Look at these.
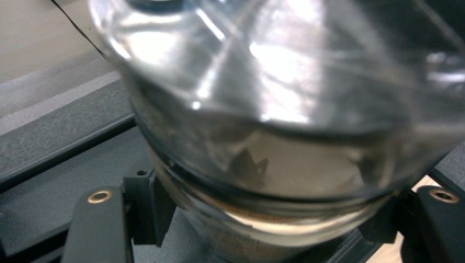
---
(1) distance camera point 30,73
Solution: Roughly 5.2 feet.
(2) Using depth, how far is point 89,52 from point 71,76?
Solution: Around 0.8 feet.
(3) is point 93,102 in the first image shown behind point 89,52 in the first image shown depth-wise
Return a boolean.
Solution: False
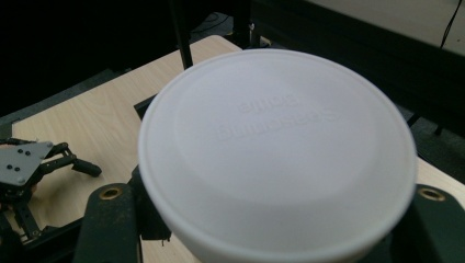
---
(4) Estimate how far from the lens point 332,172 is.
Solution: Close to 0.2 feet.
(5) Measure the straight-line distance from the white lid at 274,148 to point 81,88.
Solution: It comes to 5.2 feet.
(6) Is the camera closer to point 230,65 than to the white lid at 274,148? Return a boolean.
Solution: False
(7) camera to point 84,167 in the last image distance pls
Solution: It's about 1.1 feet away.
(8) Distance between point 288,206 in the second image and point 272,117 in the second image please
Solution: I'd say 0.1 feet.
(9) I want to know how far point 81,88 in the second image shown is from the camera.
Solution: It's roughly 4.5 feet from the lens.
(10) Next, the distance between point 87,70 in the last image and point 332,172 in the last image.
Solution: Around 4.5 feet, point to point.
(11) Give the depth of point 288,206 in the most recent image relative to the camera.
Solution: Roughly 0.2 feet.
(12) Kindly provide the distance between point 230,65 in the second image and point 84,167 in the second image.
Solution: 1.1 feet
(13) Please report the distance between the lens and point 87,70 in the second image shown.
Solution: That's 3.8 feet.
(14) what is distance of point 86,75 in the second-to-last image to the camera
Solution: Looks like 5.2 feet.
